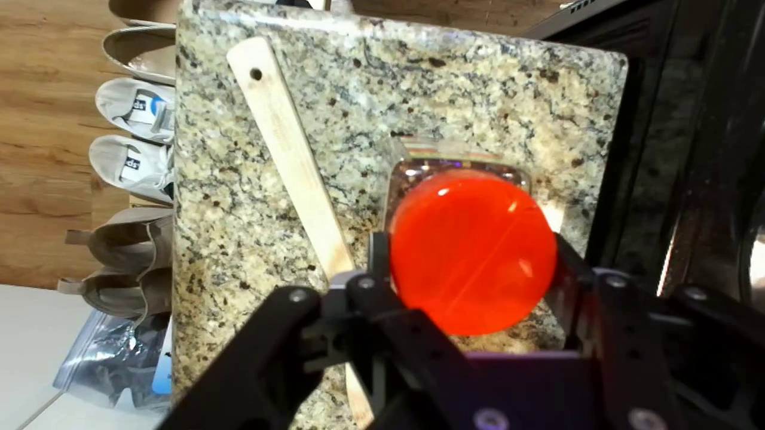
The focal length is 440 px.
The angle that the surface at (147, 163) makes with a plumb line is 62 degrees.
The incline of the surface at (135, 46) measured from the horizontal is 51 degrees.
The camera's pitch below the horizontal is 78 degrees.
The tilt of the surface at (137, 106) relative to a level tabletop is 15 degrees.
